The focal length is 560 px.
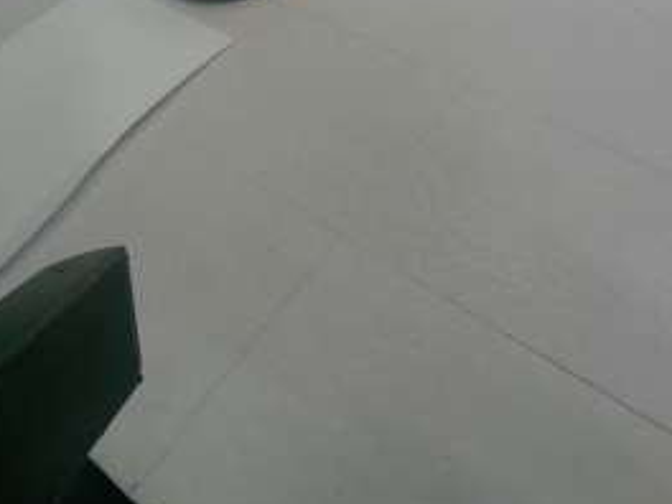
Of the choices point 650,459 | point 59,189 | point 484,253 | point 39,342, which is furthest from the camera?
point 59,189

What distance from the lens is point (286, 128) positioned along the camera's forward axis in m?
0.23

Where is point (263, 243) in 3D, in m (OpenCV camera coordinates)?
(-0.027, -0.004, 0.207)

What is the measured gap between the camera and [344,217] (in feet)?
0.69

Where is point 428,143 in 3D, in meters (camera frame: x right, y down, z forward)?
(0.038, -0.044, 0.223)

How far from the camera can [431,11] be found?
0.855ft

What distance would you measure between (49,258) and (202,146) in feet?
0.24

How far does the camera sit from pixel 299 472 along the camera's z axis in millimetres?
168

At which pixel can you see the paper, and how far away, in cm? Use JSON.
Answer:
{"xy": [34, 118], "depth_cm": 24.8}

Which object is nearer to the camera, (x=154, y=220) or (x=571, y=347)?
(x=571, y=347)

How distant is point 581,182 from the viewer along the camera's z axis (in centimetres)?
20.8

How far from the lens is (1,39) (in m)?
0.28

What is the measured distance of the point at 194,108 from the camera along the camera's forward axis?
9.57 inches

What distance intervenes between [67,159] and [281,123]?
9.1cm

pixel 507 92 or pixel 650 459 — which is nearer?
pixel 650 459

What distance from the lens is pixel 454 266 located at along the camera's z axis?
19.6 cm

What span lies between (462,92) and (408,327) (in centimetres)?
11.0

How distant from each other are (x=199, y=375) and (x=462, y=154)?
0.422 feet
